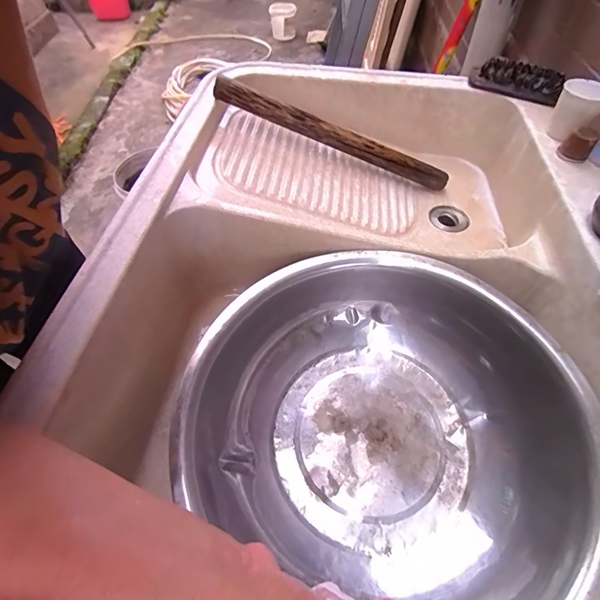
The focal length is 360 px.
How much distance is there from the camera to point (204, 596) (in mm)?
182

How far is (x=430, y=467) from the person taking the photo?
43.1cm

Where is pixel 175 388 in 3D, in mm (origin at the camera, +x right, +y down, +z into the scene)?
(-166, 117, 475)

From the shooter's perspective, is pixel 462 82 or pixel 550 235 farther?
pixel 462 82

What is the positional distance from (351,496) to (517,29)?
0.96m

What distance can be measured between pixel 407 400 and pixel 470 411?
7.7 cm

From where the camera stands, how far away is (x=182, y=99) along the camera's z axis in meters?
2.15

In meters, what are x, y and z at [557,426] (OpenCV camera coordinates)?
(0.266, 0.130, 0.368)

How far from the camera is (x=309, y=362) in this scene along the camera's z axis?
513 millimetres

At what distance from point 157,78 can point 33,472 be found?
2.71 metres

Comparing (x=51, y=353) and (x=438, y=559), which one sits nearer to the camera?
(x=51, y=353)

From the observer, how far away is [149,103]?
2174mm

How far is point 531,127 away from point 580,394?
404 mm

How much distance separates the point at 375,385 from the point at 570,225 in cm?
30.8

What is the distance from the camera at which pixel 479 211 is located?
0.61 m

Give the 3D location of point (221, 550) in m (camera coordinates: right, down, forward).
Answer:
(-0.045, 0.145, 0.206)

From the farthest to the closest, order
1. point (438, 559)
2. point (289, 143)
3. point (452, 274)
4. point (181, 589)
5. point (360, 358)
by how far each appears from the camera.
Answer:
point (289, 143) → point (360, 358) → point (452, 274) → point (438, 559) → point (181, 589)

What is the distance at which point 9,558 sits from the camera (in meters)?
0.18

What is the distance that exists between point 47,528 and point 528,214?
0.62m

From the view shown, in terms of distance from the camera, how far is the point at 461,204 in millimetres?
608

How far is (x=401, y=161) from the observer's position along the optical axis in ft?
1.97

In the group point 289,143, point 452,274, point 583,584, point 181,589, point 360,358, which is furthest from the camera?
point 289,143

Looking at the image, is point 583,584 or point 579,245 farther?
point 579,245
